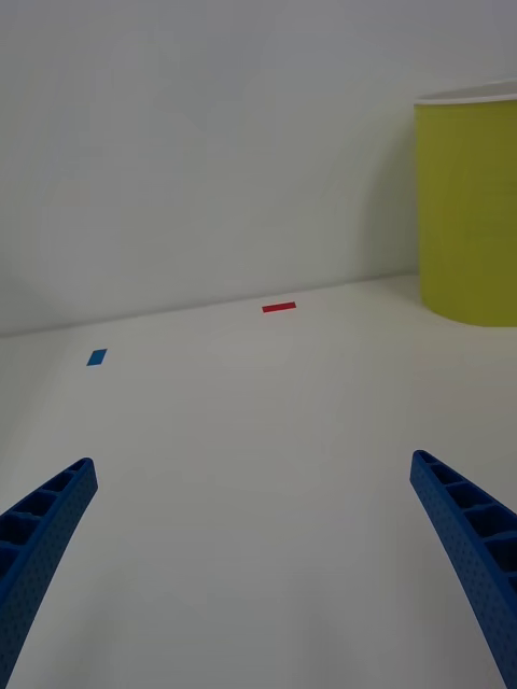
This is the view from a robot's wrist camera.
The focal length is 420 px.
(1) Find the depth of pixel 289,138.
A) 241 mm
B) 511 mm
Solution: B
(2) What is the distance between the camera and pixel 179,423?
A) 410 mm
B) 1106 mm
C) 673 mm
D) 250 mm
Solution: A
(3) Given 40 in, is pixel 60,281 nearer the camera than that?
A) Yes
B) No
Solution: A
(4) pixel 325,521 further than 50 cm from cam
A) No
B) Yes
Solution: A
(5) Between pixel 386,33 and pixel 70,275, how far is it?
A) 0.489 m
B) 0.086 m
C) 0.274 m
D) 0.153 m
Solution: A
